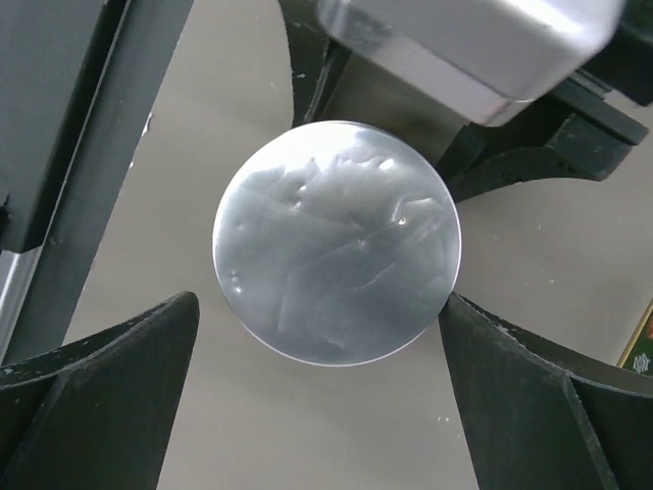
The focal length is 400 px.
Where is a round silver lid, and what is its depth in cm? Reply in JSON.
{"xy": [337, 232], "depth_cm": 13.1}
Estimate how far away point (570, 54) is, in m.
0.054
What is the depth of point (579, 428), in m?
0.068
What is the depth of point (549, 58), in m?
0.056
